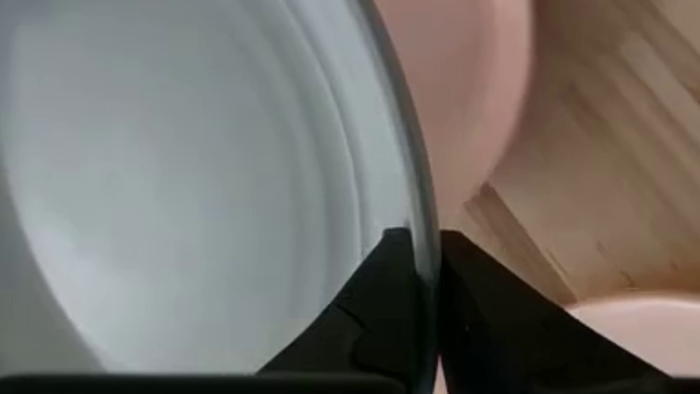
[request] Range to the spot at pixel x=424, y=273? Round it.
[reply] About 9 cm
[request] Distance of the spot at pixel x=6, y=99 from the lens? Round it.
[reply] About 18 cm
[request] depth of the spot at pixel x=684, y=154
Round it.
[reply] About 22 cm
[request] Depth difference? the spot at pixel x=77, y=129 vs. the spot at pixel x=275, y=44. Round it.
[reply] About 5 cm
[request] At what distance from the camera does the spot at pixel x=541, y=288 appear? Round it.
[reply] About 27 cm
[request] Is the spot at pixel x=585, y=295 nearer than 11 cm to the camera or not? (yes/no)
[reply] No
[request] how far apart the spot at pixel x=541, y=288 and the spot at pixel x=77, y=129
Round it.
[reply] About 20 cm
